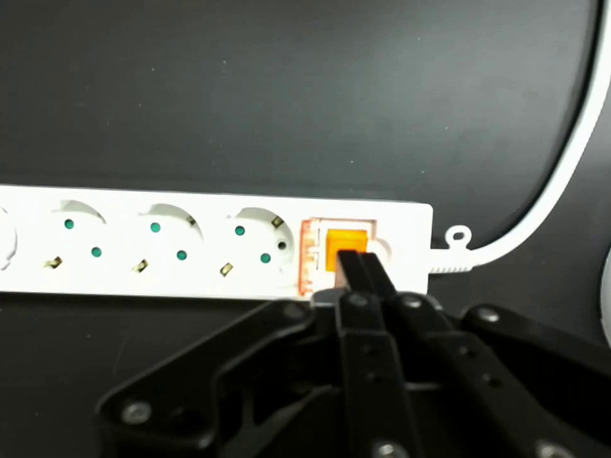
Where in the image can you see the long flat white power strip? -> column 413, row 242
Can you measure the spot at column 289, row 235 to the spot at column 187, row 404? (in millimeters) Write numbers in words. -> one hundred forty-seven millimetres
